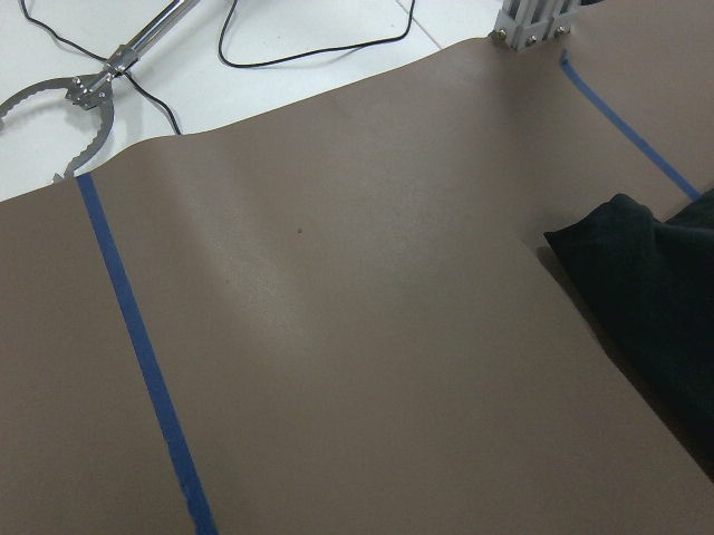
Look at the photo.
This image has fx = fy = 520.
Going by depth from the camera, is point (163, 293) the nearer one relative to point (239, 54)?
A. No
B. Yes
B. Yes
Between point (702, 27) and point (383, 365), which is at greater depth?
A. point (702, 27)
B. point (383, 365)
A. point (702, 27)
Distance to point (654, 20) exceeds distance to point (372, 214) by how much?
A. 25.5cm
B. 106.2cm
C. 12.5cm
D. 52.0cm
C. 12.5cm
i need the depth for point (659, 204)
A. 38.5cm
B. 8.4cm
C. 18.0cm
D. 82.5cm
A. 38.5cm
